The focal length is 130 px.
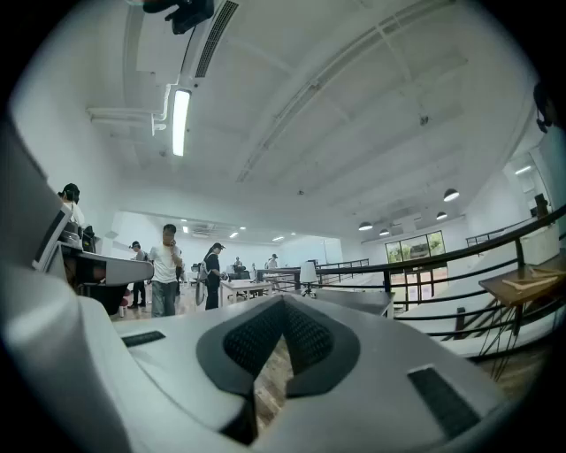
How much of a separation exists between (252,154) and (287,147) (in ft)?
2.44

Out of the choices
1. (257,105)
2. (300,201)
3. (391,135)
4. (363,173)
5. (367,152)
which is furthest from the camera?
(300,201)

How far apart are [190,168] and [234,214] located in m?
1.57

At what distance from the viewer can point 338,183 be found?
12.661 feet

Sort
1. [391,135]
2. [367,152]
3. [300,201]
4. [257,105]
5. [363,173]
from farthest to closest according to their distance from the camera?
[300,201] → [363,173] → [367,152] → [391,135] → [257,105]

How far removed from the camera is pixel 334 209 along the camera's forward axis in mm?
5461

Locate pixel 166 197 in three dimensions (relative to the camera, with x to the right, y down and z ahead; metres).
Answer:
(-2.435, -0.578, 2.224)

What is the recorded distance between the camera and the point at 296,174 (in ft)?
11.14

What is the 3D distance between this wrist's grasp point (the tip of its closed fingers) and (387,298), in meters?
1.25

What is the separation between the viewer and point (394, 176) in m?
3.32

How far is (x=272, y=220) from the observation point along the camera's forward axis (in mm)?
3697

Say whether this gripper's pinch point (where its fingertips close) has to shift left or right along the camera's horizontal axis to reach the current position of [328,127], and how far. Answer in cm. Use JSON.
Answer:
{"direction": "right", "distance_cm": 84.4}

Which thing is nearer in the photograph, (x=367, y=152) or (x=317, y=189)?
(x=367, y=152)

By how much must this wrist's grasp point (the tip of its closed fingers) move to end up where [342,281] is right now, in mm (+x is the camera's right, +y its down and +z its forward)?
(2344, 2177, 4681)

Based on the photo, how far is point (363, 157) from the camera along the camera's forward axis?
280.8 centimetres

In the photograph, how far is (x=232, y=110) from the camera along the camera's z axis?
1.59 meters

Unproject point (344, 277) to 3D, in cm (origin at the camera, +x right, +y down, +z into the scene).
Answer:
(249.0, 212.6, 497.2)

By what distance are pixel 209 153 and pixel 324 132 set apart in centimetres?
233.4

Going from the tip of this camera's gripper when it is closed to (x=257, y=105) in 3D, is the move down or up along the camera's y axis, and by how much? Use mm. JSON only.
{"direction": "up", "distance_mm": 1850}

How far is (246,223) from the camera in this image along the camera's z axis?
3219 mm

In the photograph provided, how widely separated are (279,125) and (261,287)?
277.3 centimetres

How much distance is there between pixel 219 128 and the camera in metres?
1.86

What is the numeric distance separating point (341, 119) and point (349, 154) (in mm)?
1047

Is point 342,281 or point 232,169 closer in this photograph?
point 232,169

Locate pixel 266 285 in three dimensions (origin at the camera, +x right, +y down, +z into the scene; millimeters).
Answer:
(-303, 1074, 2257)

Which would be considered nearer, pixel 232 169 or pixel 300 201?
pixel 232 169

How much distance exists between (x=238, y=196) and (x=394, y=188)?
17.215 feet
